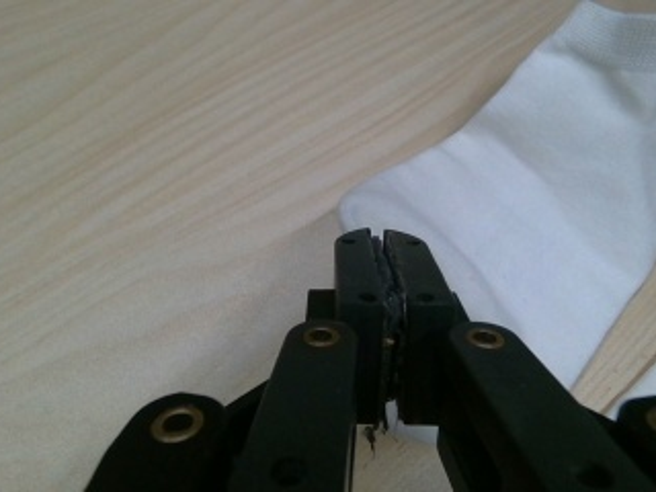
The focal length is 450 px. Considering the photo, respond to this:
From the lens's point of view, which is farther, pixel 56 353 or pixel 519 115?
pixel 519 115

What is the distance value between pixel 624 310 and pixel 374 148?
0.101 m

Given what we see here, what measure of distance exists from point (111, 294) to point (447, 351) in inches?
4.24

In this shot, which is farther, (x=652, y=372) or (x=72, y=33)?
(x=72, y=33)

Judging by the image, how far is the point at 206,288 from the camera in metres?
0.139

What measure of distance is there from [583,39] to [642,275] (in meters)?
0.088

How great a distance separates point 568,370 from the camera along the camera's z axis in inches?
4.81

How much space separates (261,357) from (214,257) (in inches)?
1.44

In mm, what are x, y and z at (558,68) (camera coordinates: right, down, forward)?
(87, -67, 164)

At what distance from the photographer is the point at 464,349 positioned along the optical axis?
69 millimetres

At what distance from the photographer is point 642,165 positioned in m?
0.161

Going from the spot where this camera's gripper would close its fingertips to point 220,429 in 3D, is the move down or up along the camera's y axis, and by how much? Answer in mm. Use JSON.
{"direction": "down", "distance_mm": 17}

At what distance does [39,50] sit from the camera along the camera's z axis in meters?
0.185

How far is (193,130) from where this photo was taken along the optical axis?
0.554 feet

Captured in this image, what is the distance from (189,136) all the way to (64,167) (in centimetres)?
4.4

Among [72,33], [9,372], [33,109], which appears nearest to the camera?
[9,372]

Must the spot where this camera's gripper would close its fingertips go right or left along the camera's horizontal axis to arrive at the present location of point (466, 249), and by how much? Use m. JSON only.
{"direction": "right", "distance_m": 0.030}

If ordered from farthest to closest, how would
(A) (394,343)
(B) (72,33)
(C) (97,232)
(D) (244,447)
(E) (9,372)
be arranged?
1. (B) (72,33)
2. (C) (97,232)
3. (E) (9,372)
4. (A) (394,343)
5. (D) (244,447)

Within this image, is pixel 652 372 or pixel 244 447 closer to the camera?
pixel 244 447

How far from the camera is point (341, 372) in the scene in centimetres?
6.4

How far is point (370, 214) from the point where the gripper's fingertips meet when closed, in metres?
0.028

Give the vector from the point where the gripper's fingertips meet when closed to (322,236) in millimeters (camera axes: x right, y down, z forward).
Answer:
(-15, -10, 38)

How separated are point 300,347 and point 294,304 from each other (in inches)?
2.71

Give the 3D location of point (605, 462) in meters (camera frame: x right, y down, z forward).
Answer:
(0.030, 0.024, 0.048)

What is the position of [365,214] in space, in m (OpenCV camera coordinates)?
(0.012, -0.010, 0.134)

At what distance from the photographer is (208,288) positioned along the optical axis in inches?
5.48

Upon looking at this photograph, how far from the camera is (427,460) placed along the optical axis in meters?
0.118
